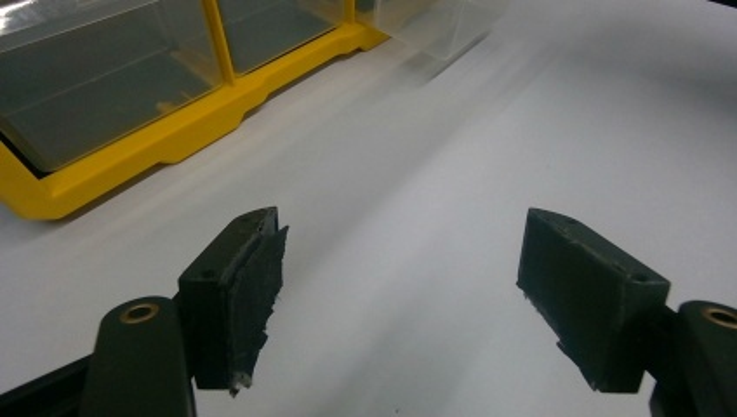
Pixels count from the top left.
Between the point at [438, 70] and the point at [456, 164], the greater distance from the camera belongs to the point at [438, 70].
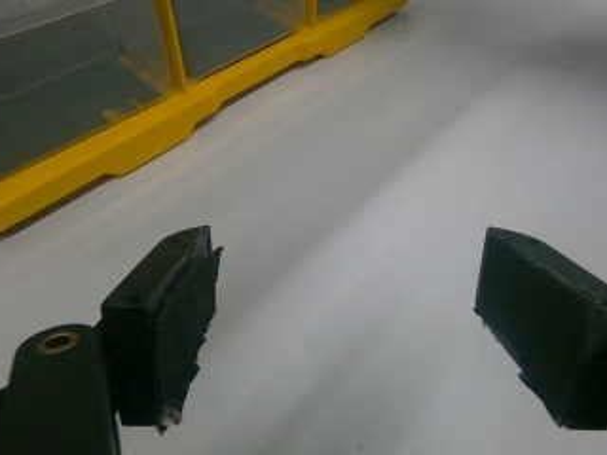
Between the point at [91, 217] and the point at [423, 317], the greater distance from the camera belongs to the point at [91, 217].
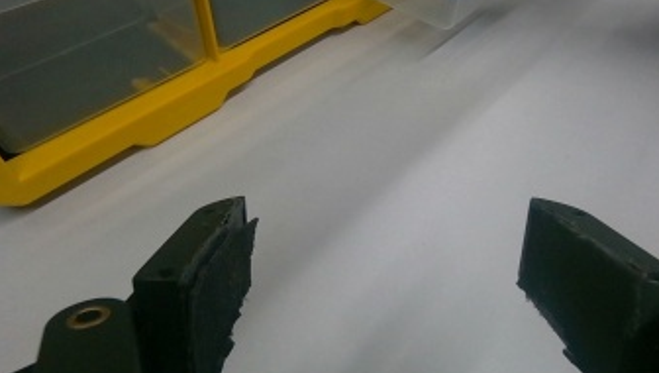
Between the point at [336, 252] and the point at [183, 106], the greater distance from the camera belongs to the point at [183, 106].
